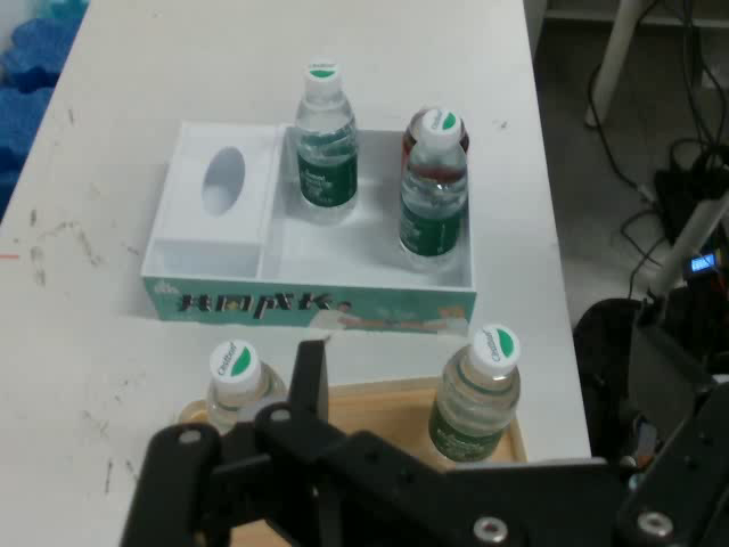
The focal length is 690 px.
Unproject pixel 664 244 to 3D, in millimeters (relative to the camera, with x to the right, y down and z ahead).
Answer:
(619, -58, 1437)

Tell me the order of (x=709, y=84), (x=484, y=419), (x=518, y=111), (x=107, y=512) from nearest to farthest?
1. (x=484, y=419)
2. (x=107, y=512)
3. (x=518, y=111)
4. (x=709, y=84)

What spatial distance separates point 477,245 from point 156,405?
355 mm

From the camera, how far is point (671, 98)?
1681mm

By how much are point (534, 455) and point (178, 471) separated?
0.525 metres

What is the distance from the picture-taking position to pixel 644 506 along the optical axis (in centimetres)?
9.9

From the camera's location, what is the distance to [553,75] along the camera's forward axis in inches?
68.29

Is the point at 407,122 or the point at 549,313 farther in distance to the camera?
the point at 407,122

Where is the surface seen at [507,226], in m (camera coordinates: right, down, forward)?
(0.153, -0.050, 0.741)

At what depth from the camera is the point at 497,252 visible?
0.721 m

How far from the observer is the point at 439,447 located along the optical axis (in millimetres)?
546

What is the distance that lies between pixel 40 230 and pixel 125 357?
0.188m

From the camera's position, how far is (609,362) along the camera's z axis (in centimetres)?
112.6

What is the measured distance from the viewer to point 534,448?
600mm

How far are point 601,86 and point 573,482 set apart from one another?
1.559 meters

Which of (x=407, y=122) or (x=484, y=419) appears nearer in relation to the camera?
(x=484, y=419)

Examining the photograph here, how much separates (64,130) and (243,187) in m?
0.288

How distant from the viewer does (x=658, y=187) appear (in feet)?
4.907

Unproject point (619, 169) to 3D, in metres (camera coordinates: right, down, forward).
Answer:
(0.566, -0.231, 1.548)

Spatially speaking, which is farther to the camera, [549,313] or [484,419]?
[549,313]

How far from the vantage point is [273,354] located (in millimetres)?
650

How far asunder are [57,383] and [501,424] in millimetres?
403

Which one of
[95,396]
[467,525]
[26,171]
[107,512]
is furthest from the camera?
[26,171]
